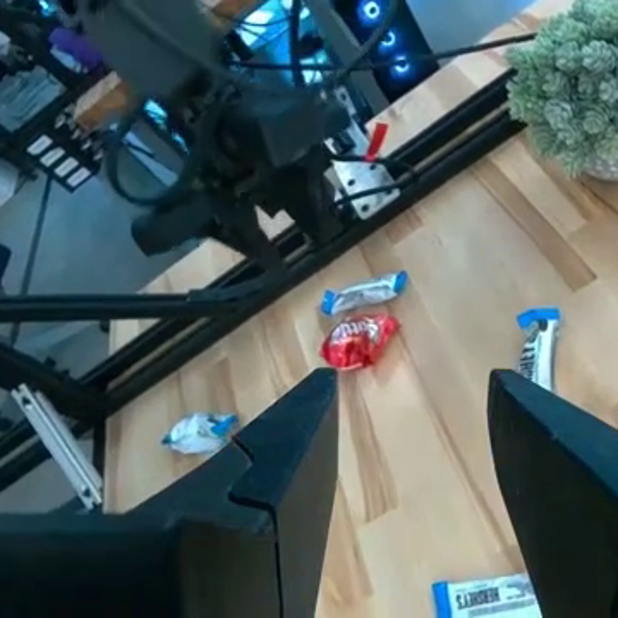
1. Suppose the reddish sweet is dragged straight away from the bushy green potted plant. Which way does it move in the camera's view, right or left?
left
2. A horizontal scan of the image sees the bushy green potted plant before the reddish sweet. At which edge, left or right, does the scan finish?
left
